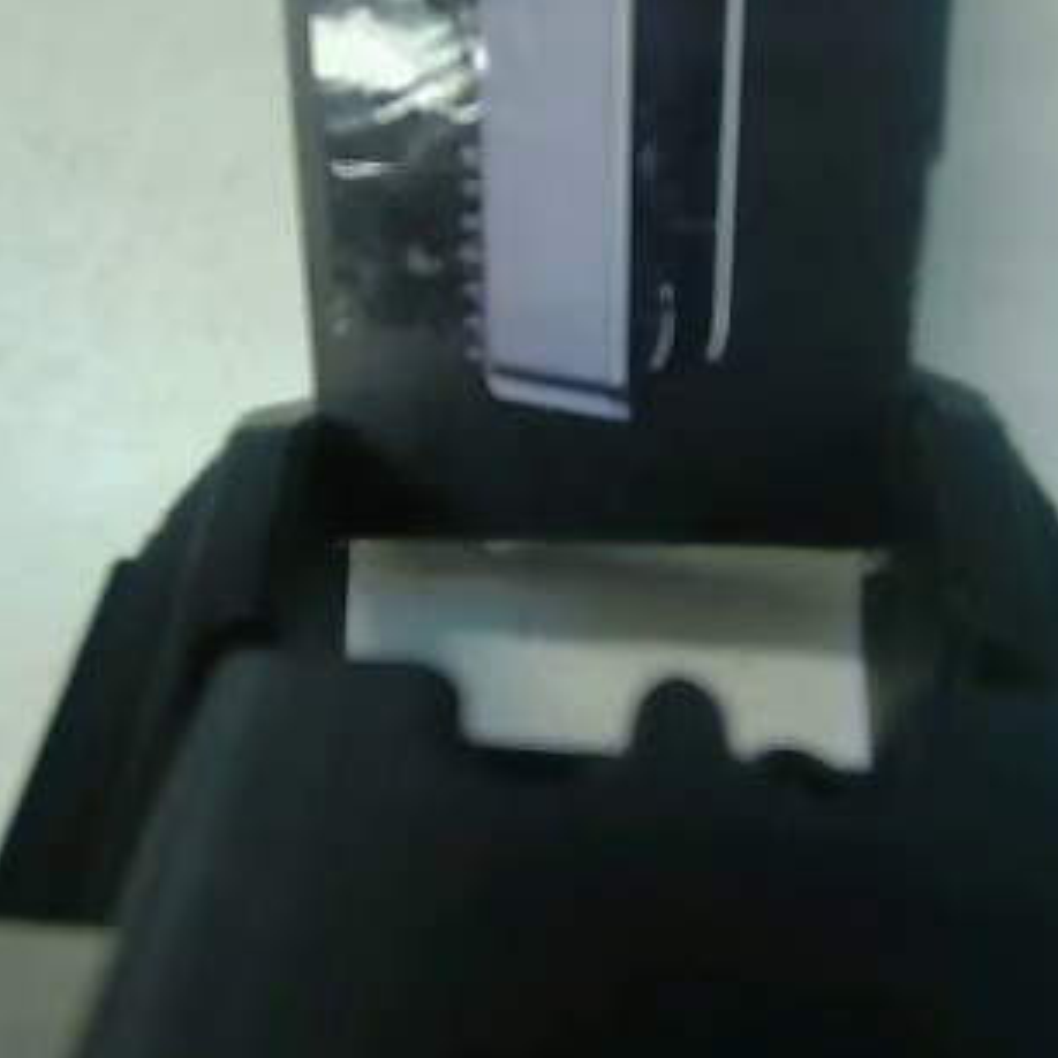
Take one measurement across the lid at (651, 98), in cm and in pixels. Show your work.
Actual size ~ 6.2 cm
Opposite edges: (299, 98), (938, 98)
Size in the image = 938 - 299 = 639 px
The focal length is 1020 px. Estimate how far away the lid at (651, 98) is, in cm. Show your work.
Depth = focal length * actual size / size in the image = 1020 * 6.2 / 639 = 9.9 cm
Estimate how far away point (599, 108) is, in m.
0.10
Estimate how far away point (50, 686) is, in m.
0.12
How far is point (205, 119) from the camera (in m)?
0.14
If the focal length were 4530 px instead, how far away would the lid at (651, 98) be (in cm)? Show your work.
Depth = focal length * actual size / size in the image = 4530 * 6.2 / 639 = 44.0 cm
